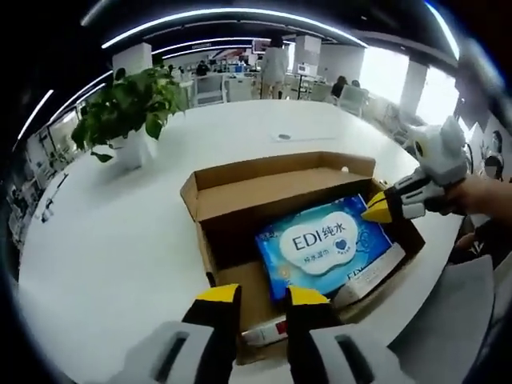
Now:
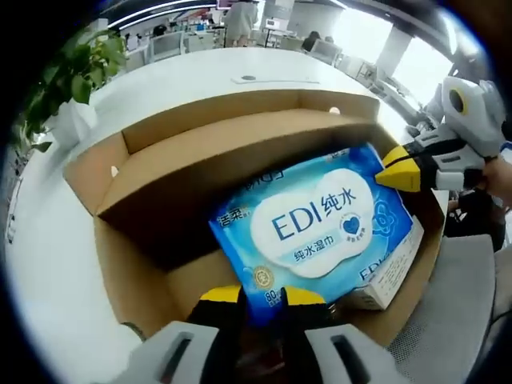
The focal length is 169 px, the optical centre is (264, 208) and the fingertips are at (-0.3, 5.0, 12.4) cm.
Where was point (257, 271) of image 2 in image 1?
[280, 267]
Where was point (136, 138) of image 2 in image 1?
[204, 180]
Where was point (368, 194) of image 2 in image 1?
[354, 226]
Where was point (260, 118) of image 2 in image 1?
[291, 176]
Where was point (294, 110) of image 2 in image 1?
[316, 169]
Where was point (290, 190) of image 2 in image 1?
[305, 222]
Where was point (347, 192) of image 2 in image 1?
[339, 225]
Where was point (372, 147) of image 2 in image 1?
[360, 196]
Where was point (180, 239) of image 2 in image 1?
[235, 248]
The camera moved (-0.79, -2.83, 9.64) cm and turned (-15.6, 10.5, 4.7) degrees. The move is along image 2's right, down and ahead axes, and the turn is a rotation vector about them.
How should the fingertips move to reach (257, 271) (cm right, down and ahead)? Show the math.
In image 1: (280, 267)
Lens distortion: small
With the camera's turn undone = (280, 267) rotated by (15.6, -10.5, -4.7) degrees = (251, 218)
Parallax in y = 218 − 271 = -53 px
Pixels from centre = 218 − 208 = 10 px
Depth = (focal length × move down − pixels from centre × move ahead) / parallax = (169 × (-2.83) − 10 × 9.64) / (-53) = (-478.27 − 96.4) / (-53) = -574.67 / (-53) = 10.8 cm
Right of the camera ≈ -0.4 cm
Down from the camera ≈ 4.2 cm
From the fingertips = (right, down, depth) − fingertips = (-0.4, 4.2, 10.8) − (-0.3, 5.0, 12.4) = (-0.1, -0.8, -1.6) cm
If I closed now, would that point be between the fingertips? yes
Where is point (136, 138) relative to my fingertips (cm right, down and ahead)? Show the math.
In image 1: (204, 180)
Lens distortion: too large to triangulate
Depth by eye ≈ 15.7 cm
Right of the camera ≈ -16.5 cm
Down from the camera ≈ -9.0 cm
From the fingertips = (right, down, depth) − fingertips = (-16.5, -9.0, 15.7) − (-0.3, 5.0, 12.4) = (-16.2, -14.0, 3.3) cm
If I closed now, would that point be between the fingertips? no
